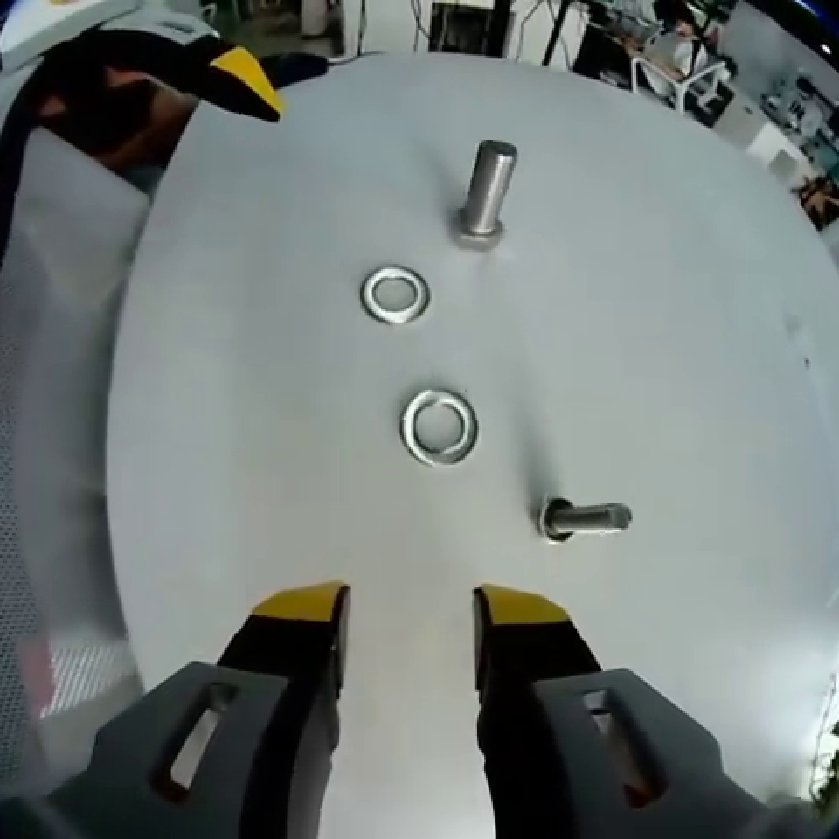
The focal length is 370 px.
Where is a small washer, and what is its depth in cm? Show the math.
Location: (390, 315)
Edges: (362, 295), (429, 295)
Span in the image = 429 - 362 = 67 px
True span: about 3.4 cm
Depth = focal length * true span / span in the image = 370 * 3.4 / 67 = 18.8 cm
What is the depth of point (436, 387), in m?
0.170
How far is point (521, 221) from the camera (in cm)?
20.0
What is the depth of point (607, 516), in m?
0.104
